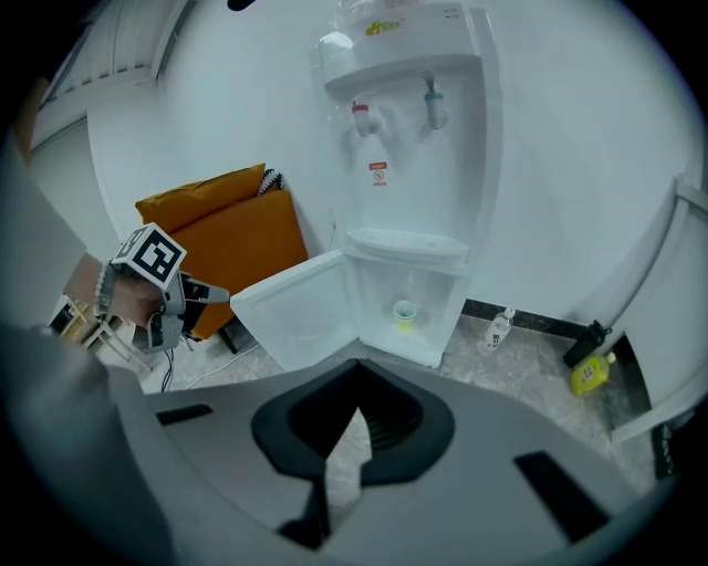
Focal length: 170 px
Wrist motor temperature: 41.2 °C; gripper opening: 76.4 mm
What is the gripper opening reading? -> 76.4 mm
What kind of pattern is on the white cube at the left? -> A black and white square marker
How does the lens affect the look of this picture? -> Fisheye distortion with dark corners
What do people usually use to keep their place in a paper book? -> A bookmark
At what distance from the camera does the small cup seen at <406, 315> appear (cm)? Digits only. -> 53.5
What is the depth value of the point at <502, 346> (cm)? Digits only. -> 51.5
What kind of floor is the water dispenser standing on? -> It stands on a grey, marble-look floor.
